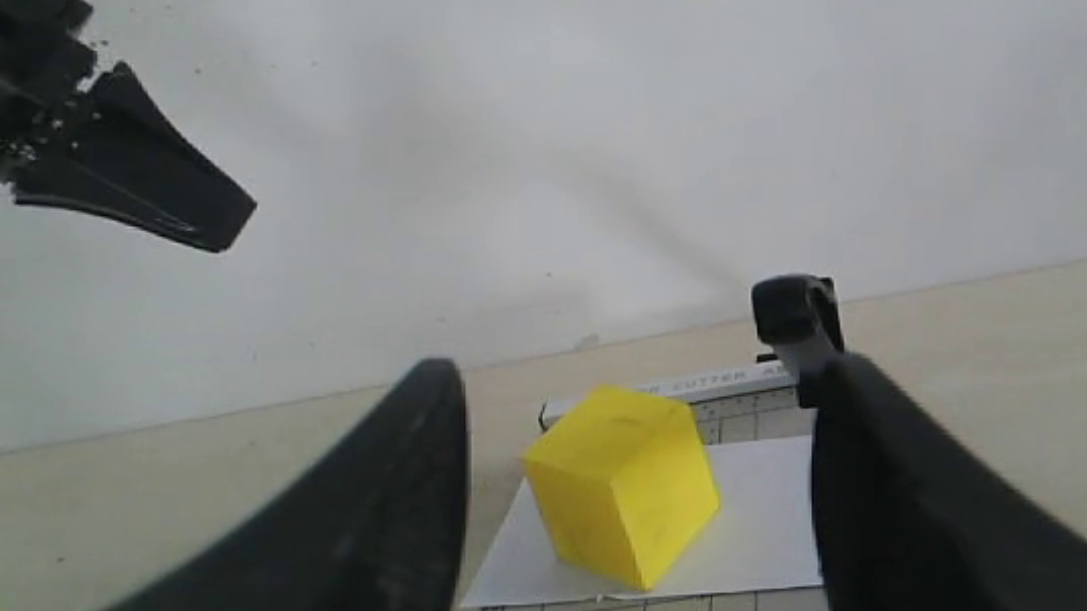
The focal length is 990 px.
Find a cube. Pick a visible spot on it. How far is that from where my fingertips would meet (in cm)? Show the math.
Where the fingertips would meet: at (640, 423), depth ≈ 12.0 cm
Cube: at (622, 484), depth ≈ 44.4 cm
Ahead = object depth - fingertip depth = 44.4 - 12.0 = 32.4 cm
Right of the fingertips ≈ -0.9 cm
Down from the fingertips ≈ 11.3 cm
Straight-line distance = √(ahead² + right² + down²) = √(32.4² + (-0.9)² + 11.3²) = 34.3 cm
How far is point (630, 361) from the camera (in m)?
0.74
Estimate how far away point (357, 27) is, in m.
0.70
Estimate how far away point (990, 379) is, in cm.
60.0
